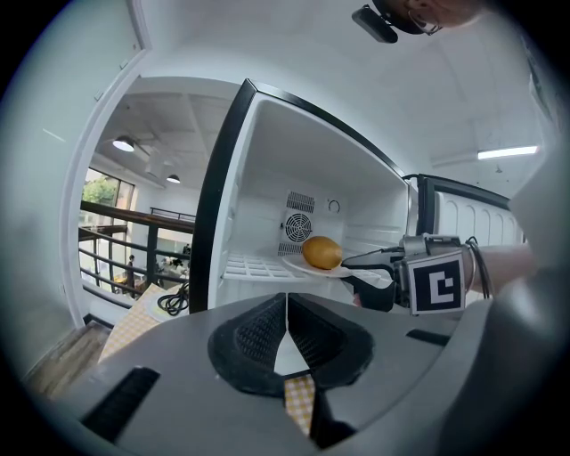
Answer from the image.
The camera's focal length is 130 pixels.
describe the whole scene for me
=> A small fridge-like unit with a white interior and dark trim stands open, and a hand-held gripper with a black-and-white marker is at a plate holding a yellow-orange item. Another gripper's dark jaws are in the foreground. On the left, an opening shows dark railings, ceiling lamps and windows.
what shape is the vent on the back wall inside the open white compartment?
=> Round, with slotted grilles near it.
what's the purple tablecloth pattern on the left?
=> It's yellow and white checks, not purple.
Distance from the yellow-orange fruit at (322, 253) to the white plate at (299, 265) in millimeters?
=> 51
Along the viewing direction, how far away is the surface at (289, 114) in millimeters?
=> 158
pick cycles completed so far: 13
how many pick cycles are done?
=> 13 cycles
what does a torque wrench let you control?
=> How tightly a fastener is turned.
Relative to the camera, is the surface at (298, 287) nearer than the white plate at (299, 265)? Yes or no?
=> no
